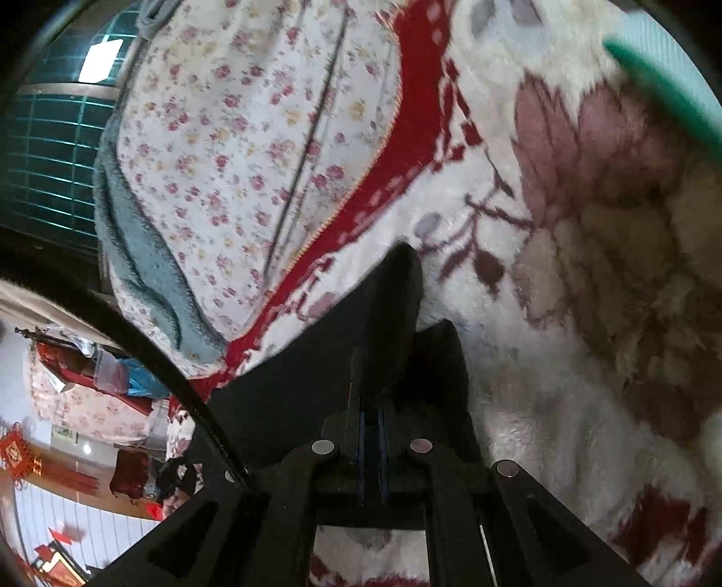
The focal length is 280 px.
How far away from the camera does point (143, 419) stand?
128.4 centimetres

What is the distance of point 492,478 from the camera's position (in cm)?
6.4

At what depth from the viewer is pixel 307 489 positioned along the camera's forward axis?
0.063 metres

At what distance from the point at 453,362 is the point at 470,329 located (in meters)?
0.021

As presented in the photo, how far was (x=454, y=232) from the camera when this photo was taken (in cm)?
17.6

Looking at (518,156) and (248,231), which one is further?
(248,231)

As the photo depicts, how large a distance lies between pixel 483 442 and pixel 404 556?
9.1cm

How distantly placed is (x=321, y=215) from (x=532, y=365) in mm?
372

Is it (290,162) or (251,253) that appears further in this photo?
(251,253)

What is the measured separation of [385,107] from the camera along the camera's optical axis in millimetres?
277

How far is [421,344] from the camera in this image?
154mm

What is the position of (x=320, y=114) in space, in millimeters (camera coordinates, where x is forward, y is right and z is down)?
(295, -57, -275)

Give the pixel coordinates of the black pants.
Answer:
(315, 375)

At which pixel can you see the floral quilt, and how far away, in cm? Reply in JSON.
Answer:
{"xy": [234, 135], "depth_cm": 36.0}

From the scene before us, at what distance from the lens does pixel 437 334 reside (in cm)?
15.0

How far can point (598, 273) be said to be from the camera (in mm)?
88

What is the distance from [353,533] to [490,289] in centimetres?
18.6

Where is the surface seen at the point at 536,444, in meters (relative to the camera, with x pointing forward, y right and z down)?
(0.095, 0.075, 0.054)

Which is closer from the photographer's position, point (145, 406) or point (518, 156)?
point (518, 156)
